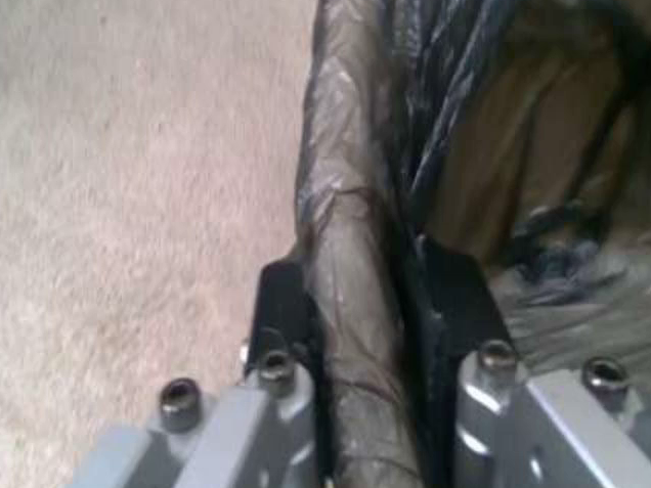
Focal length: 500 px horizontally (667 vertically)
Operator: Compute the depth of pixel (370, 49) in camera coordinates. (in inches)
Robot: 5.1 in
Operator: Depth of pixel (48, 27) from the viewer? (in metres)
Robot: 0.498 m
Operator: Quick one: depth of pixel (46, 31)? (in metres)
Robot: 0.496 m
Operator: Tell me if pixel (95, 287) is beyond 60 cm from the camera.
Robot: no
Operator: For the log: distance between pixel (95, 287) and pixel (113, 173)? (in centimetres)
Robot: 8.0 cm
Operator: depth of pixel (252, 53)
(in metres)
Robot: 0.443 m
